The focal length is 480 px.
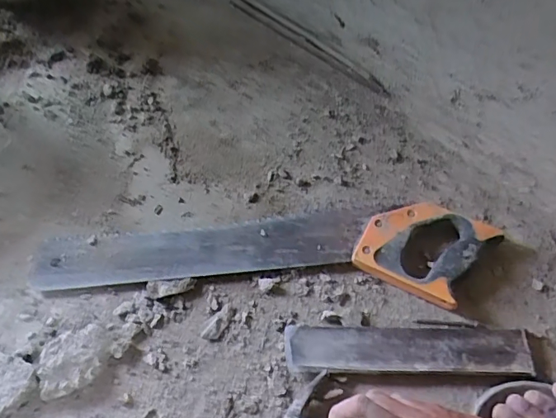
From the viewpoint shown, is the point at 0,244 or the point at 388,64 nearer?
the point at 0,244

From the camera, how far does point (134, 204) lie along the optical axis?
0.594m

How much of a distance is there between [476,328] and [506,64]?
28.7 centimetres

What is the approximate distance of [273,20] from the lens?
2.493ft

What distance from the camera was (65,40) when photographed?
0.743 meters

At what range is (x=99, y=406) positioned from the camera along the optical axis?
1.578 feet

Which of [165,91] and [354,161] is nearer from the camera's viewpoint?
[354,161]

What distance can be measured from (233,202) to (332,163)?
140mm

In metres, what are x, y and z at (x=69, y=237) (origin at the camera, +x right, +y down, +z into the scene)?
(-0.248, 0.034, 0.569)

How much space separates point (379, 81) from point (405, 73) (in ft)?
0.148

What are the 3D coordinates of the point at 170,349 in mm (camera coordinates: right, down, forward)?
(-115, 150, 509)

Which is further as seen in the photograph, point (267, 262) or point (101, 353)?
point (267, 262)

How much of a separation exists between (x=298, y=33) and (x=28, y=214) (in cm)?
45.8

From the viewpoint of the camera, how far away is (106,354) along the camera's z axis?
0.494 meters

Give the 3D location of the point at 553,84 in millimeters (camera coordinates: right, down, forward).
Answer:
(275, -124, 476)

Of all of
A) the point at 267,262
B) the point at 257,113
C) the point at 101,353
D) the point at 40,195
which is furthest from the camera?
the point at 257,113

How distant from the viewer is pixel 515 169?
1.930ft

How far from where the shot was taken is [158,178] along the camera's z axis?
0.611 metres

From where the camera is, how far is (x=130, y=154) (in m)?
0.632

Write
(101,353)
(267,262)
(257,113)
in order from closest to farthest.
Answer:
(101,353), (267,262), (257,113)

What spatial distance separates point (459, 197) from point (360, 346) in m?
0.234

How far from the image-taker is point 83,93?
68.4cm

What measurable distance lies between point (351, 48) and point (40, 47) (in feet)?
1.543
